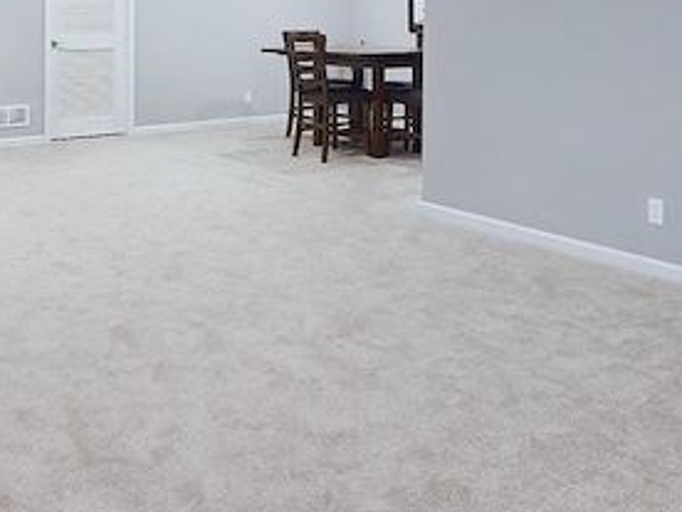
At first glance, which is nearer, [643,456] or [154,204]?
[643,456]

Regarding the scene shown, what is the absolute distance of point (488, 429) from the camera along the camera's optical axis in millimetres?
2841

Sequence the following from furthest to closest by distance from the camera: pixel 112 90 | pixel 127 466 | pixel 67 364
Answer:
pixel 112 90
pixel 67 364
pixel 127 466

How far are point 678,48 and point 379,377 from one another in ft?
7.47

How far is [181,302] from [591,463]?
1877mm

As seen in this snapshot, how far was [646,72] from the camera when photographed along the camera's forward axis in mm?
4562

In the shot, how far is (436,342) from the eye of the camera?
3.58m

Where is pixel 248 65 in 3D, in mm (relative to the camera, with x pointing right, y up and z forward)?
(-987, 2019, 9876)

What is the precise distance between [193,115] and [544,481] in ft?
24.8

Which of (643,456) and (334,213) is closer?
(643,456)

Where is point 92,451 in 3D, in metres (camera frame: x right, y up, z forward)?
(-0.68, -0.52, 2.59)

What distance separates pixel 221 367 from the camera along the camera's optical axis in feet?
10.7

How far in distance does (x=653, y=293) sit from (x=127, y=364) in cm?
235

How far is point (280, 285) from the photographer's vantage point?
4259 millimetres

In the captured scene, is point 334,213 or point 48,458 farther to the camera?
point 334,213

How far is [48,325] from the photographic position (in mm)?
3616

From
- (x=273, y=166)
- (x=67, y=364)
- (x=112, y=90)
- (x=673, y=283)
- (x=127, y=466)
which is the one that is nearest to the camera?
(x=127, y=466)

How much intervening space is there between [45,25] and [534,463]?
7000 mm

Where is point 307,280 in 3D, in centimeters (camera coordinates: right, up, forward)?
(-16, -10, 435)

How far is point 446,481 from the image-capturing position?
2.52 meters

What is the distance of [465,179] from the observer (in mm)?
5590

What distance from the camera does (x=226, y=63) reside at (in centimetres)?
969

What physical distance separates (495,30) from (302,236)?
1564mm
